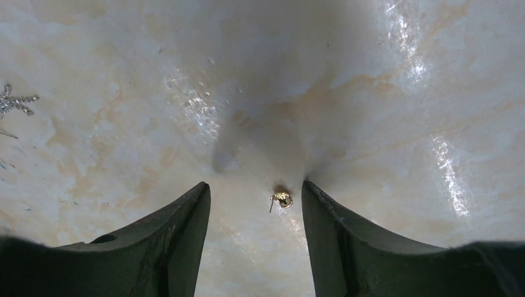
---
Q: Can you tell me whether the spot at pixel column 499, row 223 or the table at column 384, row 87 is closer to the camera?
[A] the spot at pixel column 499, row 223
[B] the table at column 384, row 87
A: B
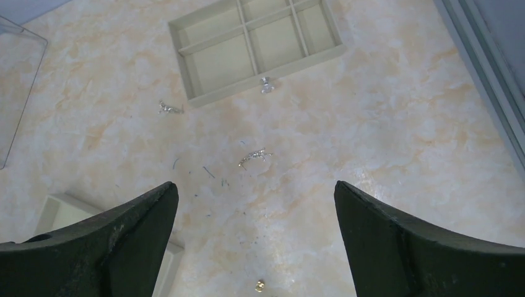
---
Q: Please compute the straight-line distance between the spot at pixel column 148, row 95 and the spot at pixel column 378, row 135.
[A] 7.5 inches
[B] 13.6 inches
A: B
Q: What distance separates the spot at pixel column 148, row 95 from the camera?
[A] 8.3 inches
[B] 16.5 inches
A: B
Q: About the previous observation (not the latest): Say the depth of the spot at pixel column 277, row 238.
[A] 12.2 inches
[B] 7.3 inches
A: B
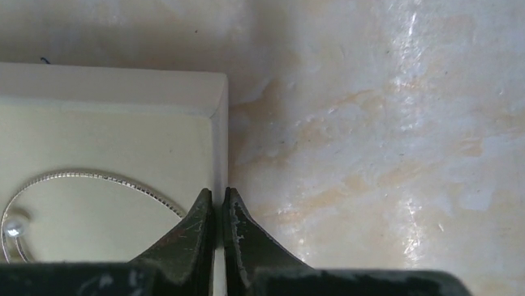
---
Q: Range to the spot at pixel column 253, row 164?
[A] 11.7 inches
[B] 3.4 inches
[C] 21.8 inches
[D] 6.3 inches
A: D
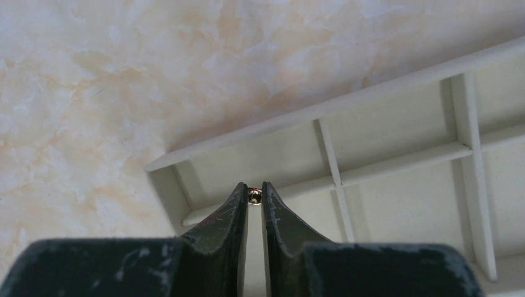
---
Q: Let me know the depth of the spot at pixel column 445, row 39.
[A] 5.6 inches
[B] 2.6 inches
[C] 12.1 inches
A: A
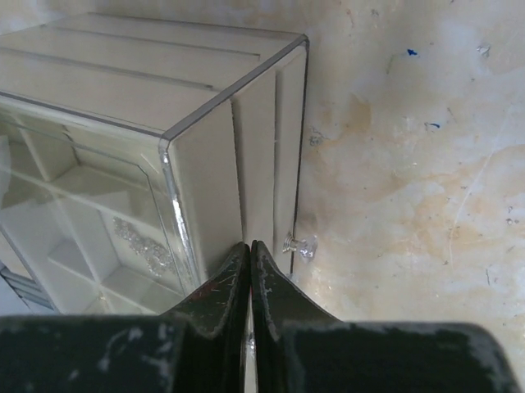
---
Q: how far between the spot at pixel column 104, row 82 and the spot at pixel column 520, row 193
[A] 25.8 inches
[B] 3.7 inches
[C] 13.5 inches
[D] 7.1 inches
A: D
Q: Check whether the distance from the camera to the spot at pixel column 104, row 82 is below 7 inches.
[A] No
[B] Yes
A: B
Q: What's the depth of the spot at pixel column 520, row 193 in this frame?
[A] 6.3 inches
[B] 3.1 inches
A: A
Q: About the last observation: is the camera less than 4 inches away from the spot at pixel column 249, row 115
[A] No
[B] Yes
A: A
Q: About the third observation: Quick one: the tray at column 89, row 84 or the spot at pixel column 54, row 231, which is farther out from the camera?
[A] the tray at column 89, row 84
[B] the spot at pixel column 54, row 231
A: B
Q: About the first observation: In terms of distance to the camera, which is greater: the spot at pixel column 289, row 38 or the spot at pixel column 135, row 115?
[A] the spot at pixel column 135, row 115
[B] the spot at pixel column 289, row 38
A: A
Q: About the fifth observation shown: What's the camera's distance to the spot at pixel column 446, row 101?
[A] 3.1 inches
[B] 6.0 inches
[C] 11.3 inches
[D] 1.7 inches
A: B
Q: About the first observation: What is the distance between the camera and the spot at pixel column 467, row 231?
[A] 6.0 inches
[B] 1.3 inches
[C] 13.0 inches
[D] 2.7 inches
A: A
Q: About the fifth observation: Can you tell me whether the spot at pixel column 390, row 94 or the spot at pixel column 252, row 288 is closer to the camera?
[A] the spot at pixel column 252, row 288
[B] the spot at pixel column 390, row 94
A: A
